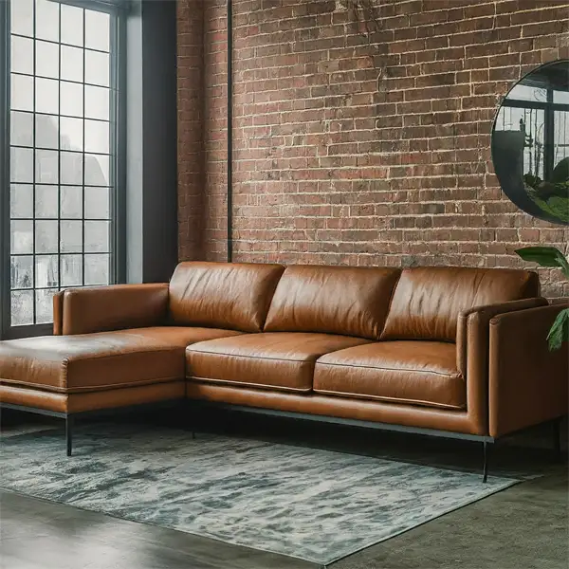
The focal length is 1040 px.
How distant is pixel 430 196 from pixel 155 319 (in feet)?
5.80

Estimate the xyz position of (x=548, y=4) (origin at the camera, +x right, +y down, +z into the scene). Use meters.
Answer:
(1.34, -1.43, 5.27)

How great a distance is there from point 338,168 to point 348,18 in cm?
87

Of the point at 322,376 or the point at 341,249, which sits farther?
the point at 341,249

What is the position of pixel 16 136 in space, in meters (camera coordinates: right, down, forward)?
(-1.55, -0.86, 5.99)

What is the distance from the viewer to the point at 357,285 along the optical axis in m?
5.49

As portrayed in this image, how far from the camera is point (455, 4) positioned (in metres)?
5.61

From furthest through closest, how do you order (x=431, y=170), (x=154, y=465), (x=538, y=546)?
(x=431, y=170) → (x=154, y=465) → (x=538, y=546)

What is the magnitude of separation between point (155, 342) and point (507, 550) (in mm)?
2443

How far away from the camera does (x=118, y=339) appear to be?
17.7 feet

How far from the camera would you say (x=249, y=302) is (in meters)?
5.87

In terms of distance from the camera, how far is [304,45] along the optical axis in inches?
246

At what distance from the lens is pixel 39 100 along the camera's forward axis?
6.13 meters

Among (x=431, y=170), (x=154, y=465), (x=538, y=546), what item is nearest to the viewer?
(x=538, y=546)

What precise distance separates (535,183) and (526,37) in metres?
0.76

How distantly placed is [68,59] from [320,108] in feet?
5.14

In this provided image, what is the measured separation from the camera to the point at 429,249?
5766mm

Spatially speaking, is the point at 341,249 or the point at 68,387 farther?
the point at 341,249

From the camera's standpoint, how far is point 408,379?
4.59m

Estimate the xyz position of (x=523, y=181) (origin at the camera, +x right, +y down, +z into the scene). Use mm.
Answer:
(1245, -535, 5387)

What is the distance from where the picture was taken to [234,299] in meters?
5.94

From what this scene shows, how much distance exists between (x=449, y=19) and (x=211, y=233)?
6.84 ft

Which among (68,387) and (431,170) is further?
(431,170)
